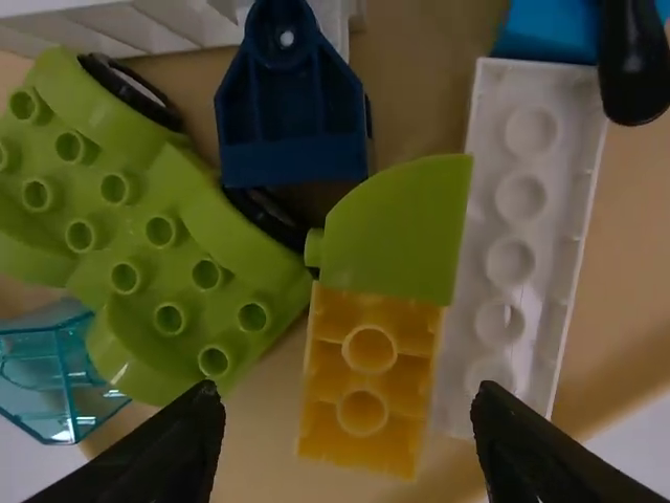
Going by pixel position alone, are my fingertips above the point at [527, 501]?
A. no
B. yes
B.
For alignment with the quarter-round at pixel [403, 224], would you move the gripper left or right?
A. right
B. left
A.
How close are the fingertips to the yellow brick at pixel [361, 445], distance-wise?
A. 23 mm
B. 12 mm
B.
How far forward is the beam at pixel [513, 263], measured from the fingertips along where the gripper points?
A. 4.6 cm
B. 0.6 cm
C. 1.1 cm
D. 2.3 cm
D.
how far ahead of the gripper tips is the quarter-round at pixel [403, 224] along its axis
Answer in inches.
0.4 in
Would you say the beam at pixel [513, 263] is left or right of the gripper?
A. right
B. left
A.
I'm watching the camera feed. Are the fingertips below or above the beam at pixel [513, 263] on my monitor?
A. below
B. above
A.
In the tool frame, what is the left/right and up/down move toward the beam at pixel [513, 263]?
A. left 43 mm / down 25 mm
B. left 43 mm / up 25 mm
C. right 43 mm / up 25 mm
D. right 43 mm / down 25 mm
C.
